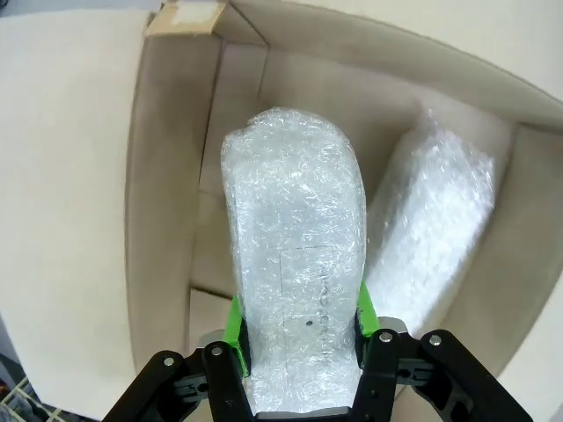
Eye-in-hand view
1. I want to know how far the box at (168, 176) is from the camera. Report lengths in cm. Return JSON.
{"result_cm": 20.2}
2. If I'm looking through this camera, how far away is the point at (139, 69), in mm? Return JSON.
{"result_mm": 135}
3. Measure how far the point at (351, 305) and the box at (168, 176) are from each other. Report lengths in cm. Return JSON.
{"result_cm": 14.5}
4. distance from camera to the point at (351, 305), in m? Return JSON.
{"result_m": 0.121}
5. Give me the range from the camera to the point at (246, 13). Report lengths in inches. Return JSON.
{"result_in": 5.4}
